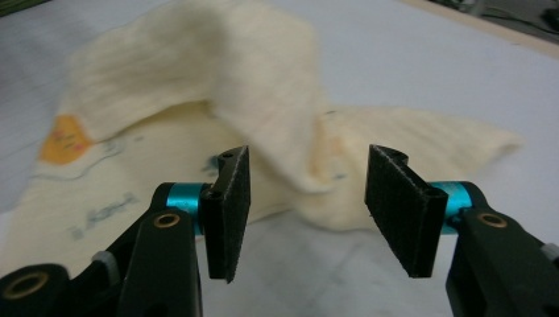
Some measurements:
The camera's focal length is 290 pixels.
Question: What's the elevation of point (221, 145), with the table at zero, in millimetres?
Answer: 0 mm

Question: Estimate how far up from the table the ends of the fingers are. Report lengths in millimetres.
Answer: 51 mm

